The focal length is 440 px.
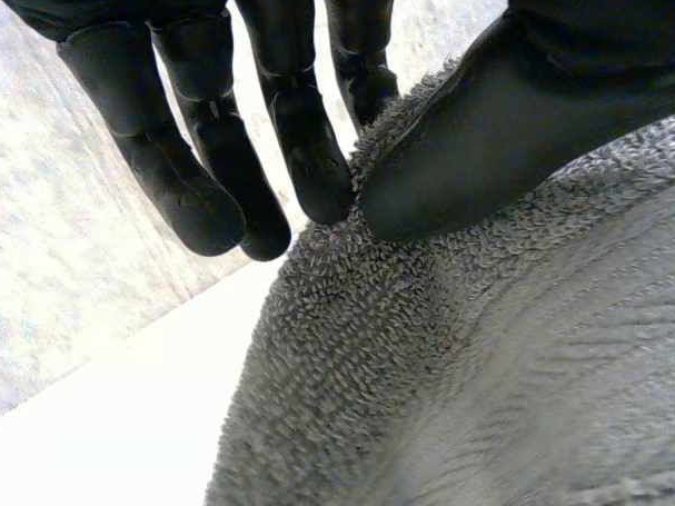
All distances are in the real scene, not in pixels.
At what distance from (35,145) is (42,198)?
64mm

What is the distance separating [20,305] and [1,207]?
11.9 cm

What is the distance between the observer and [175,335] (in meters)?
0.550

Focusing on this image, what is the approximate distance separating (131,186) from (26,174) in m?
0.118

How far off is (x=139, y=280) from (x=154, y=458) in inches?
12.83

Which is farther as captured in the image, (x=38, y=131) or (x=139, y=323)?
(x=139, y=323)

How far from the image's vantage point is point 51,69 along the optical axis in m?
0.534

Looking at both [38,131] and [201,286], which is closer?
[38,131]

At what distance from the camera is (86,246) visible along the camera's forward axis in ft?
1.858

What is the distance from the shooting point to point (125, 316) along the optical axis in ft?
1.960

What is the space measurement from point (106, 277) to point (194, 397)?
27.6 centimetres

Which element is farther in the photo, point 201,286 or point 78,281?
point 201,286

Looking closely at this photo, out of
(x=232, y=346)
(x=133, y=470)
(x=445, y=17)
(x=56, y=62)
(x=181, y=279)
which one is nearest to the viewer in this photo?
(x=133, y=470)

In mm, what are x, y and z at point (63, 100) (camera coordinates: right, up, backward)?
(-339, 189, -542)

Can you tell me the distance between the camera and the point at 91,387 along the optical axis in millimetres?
505

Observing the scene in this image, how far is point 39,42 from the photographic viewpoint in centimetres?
52.5

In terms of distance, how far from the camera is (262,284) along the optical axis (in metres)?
0.596

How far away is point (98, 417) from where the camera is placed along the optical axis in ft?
1.413

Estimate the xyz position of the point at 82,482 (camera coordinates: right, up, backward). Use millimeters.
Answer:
(-203, -183, -344)

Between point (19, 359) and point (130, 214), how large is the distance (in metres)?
0.223

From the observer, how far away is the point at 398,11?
85.1cm

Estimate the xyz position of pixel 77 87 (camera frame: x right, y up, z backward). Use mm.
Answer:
(-327, 208, -551)

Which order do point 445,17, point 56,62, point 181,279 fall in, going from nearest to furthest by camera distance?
point 56,62
point 181,279
point 445,17
